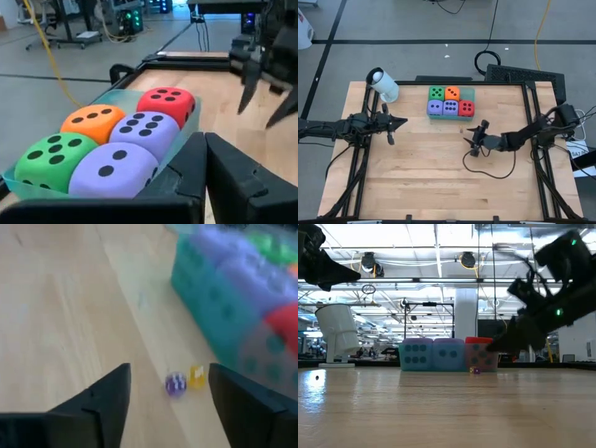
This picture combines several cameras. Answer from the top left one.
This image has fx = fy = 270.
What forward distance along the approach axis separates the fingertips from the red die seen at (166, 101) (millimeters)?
289 mm

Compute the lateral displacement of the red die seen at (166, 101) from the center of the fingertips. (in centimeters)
left by 3.1 cm

